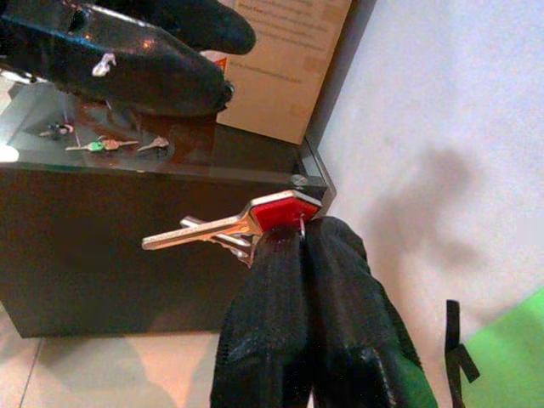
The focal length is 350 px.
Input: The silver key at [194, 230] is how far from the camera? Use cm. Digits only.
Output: 11.8
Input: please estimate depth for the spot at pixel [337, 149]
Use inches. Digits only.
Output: 24.2
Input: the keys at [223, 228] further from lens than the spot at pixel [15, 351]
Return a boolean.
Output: false
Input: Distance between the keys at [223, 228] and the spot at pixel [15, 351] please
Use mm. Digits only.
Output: 959
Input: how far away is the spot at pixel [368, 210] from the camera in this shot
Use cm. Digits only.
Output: 50.9
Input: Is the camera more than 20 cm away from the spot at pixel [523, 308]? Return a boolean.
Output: true
